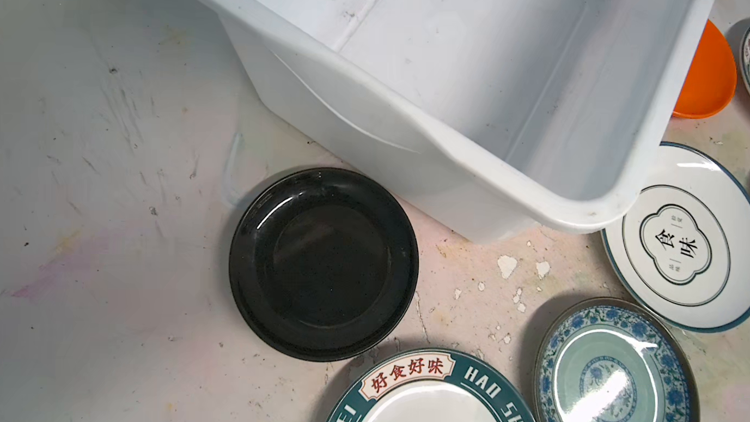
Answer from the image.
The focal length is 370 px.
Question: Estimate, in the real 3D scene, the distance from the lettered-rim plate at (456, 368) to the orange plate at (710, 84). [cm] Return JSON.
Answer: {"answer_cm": 42.0}

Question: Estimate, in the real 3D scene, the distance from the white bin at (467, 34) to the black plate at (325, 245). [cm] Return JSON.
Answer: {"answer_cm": 26.2}

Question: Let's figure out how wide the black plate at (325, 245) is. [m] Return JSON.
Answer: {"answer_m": 0.148}

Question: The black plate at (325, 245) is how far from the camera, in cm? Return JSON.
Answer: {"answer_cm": 30.7}

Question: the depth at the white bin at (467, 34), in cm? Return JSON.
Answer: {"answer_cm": 38.9}

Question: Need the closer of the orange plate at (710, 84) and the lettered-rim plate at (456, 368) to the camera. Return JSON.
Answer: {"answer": "lettered-rim plate"}

